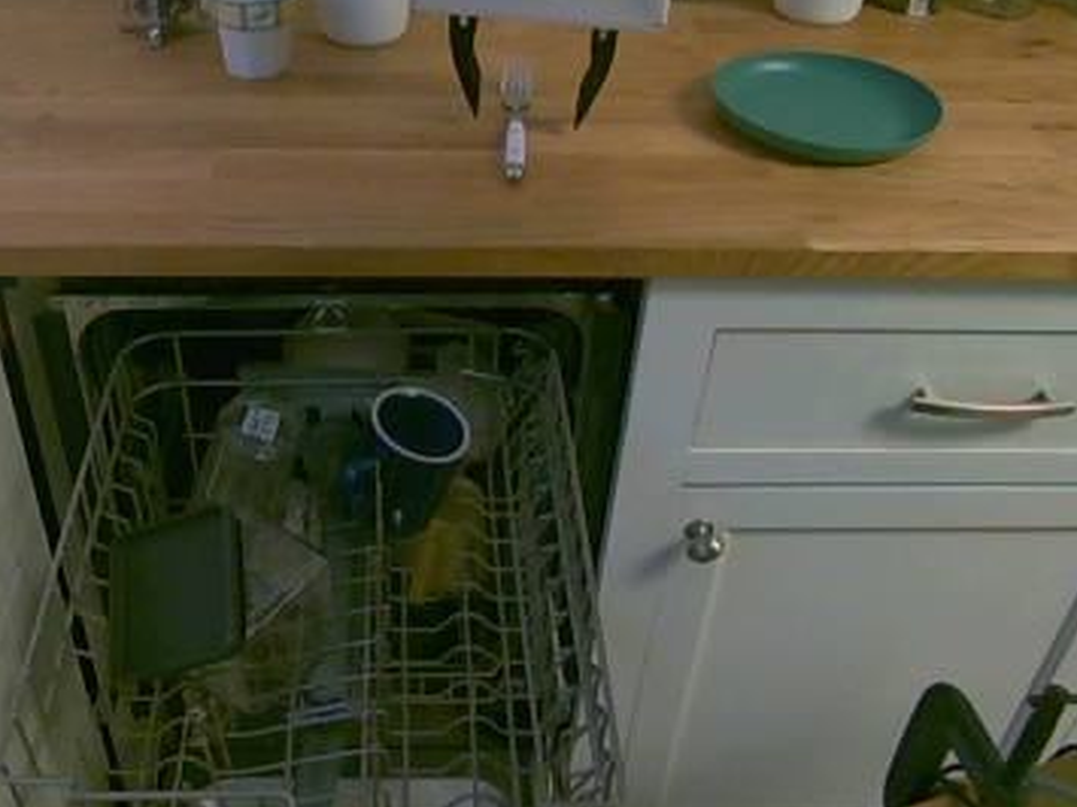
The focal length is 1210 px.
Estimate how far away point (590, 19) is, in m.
0.909
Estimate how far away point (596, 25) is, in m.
0.919
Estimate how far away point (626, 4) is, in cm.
89.3
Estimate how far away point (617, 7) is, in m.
0.897
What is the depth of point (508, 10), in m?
0.919
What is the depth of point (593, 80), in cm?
95.4
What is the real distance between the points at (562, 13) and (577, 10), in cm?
1.2
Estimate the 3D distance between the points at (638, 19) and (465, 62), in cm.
14.3
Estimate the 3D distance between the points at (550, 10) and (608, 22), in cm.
4.4
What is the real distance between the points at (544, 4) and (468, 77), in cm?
9.5
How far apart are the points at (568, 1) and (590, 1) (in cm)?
1.6
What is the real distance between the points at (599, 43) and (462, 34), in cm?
10.7
